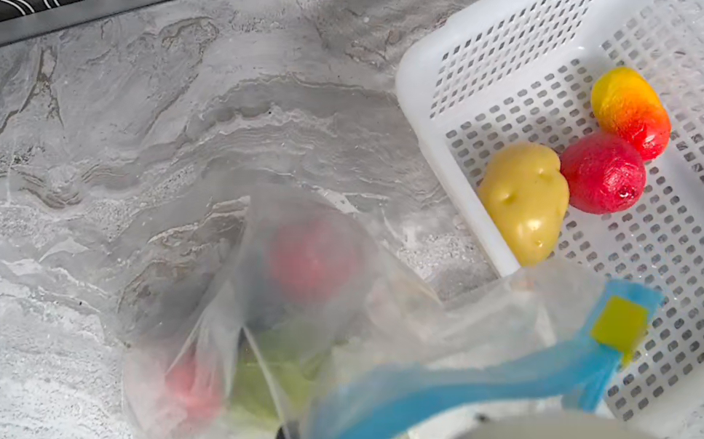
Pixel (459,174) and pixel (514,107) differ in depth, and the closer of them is pixel (459,174).
